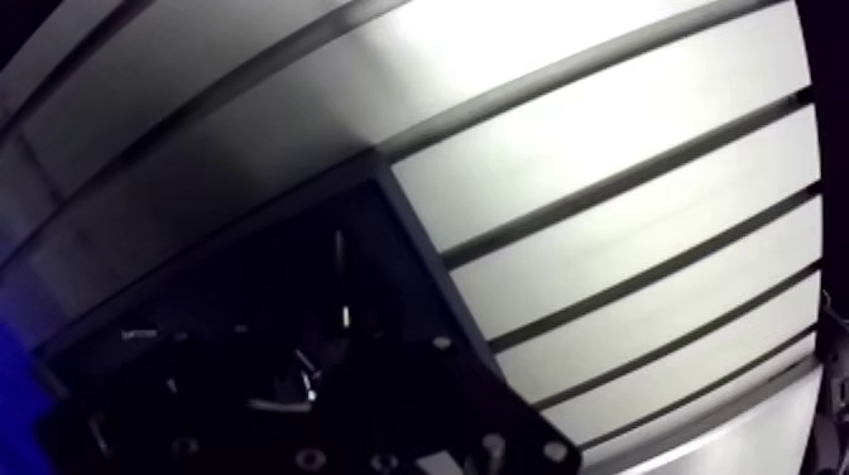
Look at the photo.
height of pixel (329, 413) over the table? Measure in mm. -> 99 millimeters
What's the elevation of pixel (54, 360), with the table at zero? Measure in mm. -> 24 millimeters
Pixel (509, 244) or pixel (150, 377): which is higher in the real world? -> Pixel (150, 377)
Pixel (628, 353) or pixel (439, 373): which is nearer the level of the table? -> Pixel (628, 353)
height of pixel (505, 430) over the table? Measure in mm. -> 102 millimeters
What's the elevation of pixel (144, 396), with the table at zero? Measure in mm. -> 92 millimeters
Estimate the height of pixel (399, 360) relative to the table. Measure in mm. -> 72 millimeters
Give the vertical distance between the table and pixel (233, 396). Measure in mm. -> 94 millimeters
